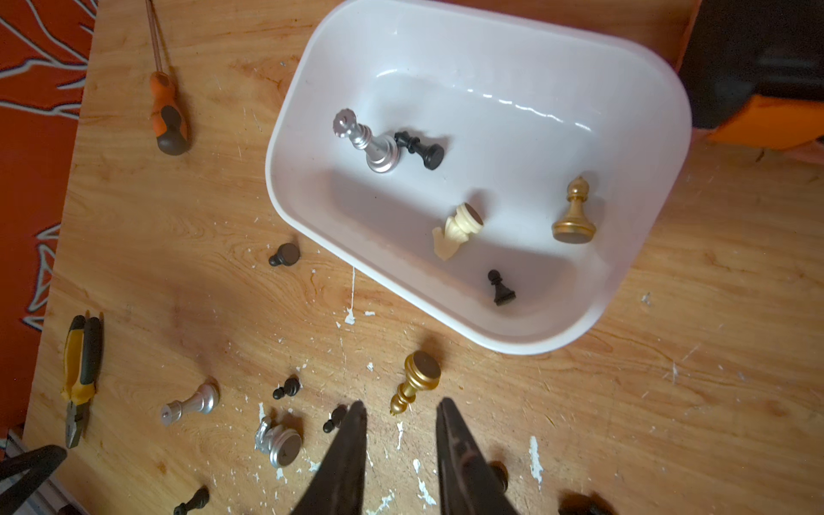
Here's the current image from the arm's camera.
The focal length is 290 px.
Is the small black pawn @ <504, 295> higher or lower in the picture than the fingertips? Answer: higher
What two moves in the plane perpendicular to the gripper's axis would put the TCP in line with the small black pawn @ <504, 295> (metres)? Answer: 0.075 metres right, then 0.036 metres down
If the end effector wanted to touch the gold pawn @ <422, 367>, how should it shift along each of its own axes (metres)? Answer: 0.013 metres right, then 0.082 metres down, then 0.096 metres forward
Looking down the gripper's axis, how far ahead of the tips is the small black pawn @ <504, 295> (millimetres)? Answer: 118 millimetres
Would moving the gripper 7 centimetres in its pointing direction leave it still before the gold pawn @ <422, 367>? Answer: yes
